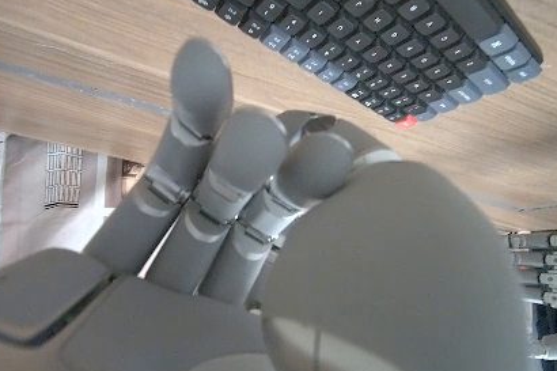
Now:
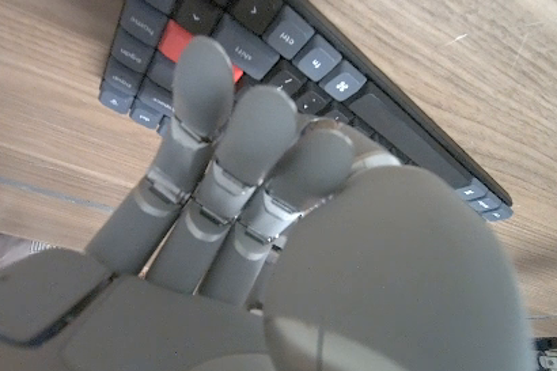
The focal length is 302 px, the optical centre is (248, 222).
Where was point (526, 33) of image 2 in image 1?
out of view
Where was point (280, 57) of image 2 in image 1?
out of view
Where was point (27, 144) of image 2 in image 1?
[26, 17]
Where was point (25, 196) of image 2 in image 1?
[32, 86]
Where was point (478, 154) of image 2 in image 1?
out of view
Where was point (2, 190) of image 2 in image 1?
[8, 81]
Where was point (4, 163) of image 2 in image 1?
[6, 45]
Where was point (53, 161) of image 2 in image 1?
[55, 38]
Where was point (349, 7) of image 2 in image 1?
out of view
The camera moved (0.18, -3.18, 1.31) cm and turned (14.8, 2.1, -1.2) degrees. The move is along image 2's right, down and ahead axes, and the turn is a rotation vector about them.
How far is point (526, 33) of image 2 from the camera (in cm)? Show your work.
In image 1: out of view, so can't triangulate
Depth ≈ 14.3 cm
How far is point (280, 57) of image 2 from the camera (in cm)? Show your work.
In image 1: out of view, so can't triangulate
Depth ≈ 15.5 cm
